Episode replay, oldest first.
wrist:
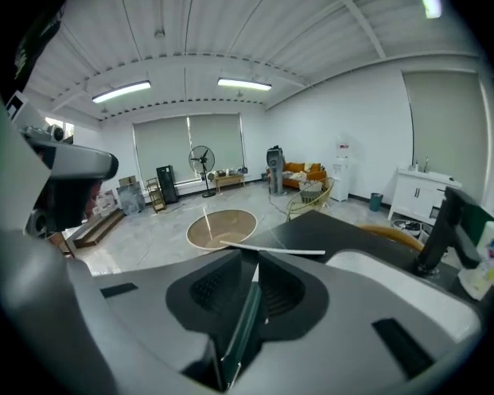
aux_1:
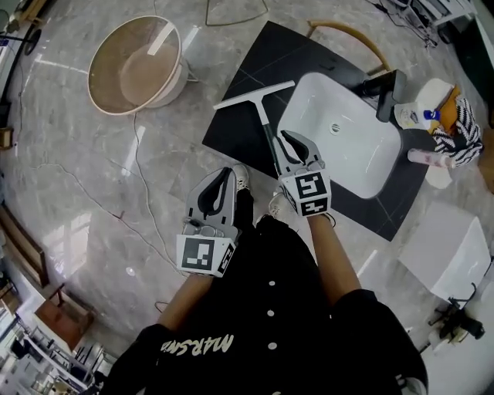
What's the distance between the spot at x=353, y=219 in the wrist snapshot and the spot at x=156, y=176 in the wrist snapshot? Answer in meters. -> Approx. 4.83 meters.
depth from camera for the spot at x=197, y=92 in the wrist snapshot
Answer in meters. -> Approx. 2.32 meters.
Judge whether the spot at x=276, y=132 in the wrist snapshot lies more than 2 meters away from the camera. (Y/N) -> Y.
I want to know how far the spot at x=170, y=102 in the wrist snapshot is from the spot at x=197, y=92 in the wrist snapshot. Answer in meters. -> Approx. 0.90 meters.
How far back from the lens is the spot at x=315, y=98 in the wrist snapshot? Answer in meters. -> Approx. 2.10 meters.
